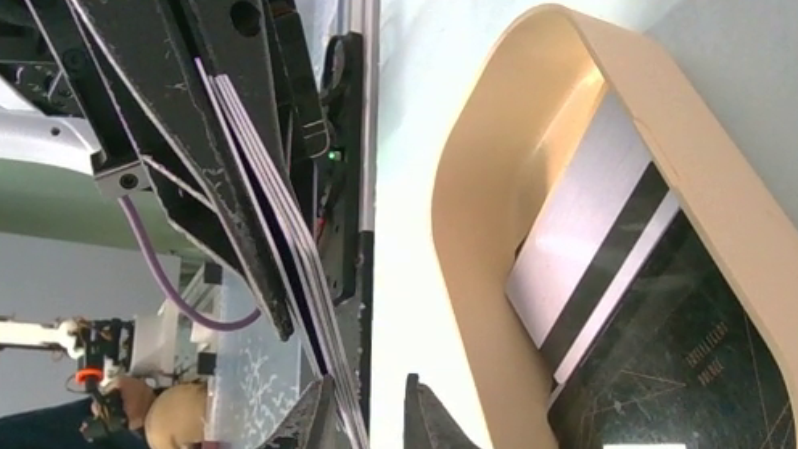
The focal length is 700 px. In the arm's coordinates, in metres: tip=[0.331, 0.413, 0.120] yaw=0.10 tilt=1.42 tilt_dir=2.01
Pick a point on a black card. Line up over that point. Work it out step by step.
Black card: at (687, 411)
Going straight down, the gripper lands at: (668, 418)
Error right in the picture ≈ 0.007 m
Error up in the picture ≈ 0.000 m
Picture right, in the arm's axes = (cos(yaw), sin(yaw)) = (cos(0.10), sin(0.10)) = (0.995, 0.100)
Picture up, in the arm's axes = (-sin(yaw), cos(yaw)) = (-0.100, 0.995)
Move = error right * picture right + error up * picture up = 0.007 * (0.995, 0.100) + 0.000 * (-0.100, 0.995) = (0.007, 0.001) m
Goal = tip + move = (0.331, 0.413) + (0.007, 0.001) = (0.338, 0.414) m
Distance to move = sqrt(0.007^2 + 0.001^2) = 0.007 m
Lined up before the move (within 0.02 m)? 0.007 < 0.02, so yes
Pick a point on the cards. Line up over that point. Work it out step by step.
Cards: at (288, 203)
Going straight down, the gripper lands at: (668, 418)
Error right in the picture ≈ -0.023 m
Error up in the picture ≈ 0.053 m
Picture right, in the arm's axes = (cos(yaw), sin(yaw)) = (cos(0.10), sin(0.10)) = (0.995, 0.100)
Picture up, in the arm's axes = (-sin(yaw), cos(yaw)) = (-0.100, 0.995)
Move = error right * picture right + error up * picture up = -0.023 * (0.995, 0.100) + 0.053 * (-0.100, 0.995) = (-0.028, 0.050) m
Goal = tip + move = (0.331, 0.413) + (-0.028, 0.050) = (0.303, 0.463) m
Distance to move = sqrt((-0.028)^2 + 0.050^2) = 0.057 m
Lined up before the move (within 0.02 m)? 0.057 >= 0.02, so no
